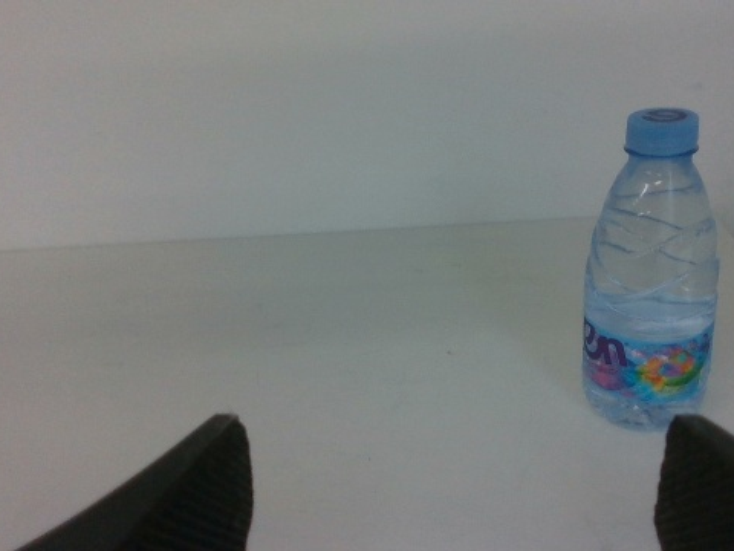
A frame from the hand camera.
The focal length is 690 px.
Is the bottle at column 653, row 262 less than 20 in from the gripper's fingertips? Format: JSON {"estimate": true}
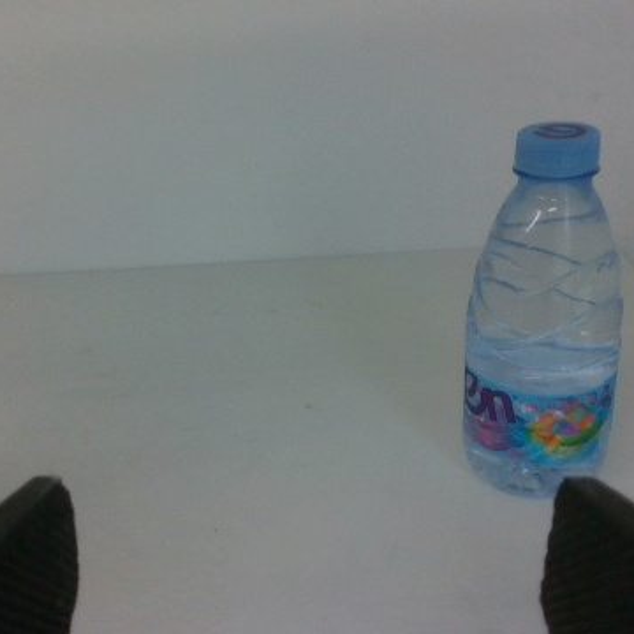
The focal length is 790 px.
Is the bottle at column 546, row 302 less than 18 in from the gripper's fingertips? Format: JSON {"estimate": true}
